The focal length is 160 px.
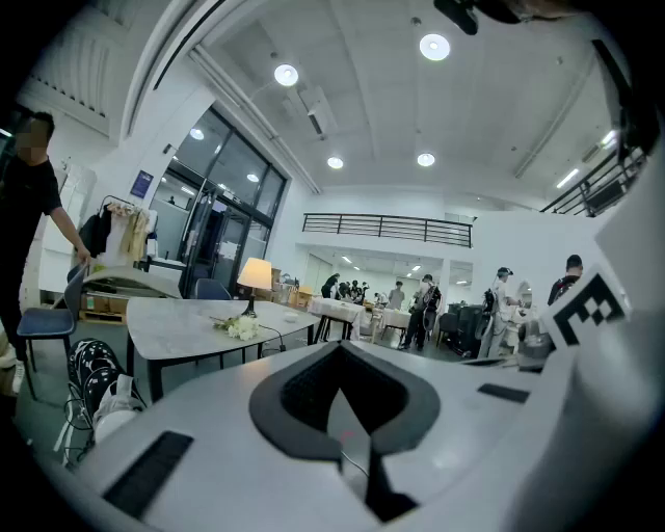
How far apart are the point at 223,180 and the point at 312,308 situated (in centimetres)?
388.4

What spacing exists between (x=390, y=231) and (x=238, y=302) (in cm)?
483.5

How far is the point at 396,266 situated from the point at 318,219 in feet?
11.329

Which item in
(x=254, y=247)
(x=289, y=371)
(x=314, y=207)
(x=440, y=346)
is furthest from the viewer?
(x=314, y=207)

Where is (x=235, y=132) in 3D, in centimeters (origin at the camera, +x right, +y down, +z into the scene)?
(-271.5, -360.5, 307.2)

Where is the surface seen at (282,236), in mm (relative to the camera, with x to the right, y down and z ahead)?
(-1797, -970, 5092)

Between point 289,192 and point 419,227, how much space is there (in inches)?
179.40

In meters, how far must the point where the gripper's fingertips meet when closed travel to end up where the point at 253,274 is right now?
0.887

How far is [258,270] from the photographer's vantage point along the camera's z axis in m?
0.874

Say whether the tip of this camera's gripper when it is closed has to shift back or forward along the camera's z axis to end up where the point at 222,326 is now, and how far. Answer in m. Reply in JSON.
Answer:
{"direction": "forward", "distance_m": 0.489}

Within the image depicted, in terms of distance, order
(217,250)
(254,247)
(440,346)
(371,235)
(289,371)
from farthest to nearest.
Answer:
1. (371,235)
2. (254,247)
3. (217,250)
4. (440,346)
5. (289,371)

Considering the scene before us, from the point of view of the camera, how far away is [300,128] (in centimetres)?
373.8

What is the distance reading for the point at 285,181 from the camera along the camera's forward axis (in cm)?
533.4

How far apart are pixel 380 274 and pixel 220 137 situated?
6.634 metres

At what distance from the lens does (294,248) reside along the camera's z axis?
574.9 cm

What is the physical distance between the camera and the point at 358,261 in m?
6.051

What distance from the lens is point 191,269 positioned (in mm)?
2470

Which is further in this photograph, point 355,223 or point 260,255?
point 355,223

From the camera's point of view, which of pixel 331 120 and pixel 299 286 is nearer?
pixel 331 120

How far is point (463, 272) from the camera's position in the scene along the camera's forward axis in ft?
14.713

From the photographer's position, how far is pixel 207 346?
0.426m

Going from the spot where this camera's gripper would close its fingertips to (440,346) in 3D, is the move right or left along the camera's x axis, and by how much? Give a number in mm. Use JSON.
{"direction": "right", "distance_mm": 2419}

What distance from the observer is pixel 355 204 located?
5586 mm

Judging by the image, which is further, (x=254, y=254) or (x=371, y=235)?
(x=371, y=235)

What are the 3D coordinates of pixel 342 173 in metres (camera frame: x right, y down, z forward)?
(0.249, -3.386, 5.286)

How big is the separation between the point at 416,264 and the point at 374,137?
4260 millimetres

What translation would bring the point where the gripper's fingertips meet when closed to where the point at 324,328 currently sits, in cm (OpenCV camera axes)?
(-20.1, 108.2, 257.1)
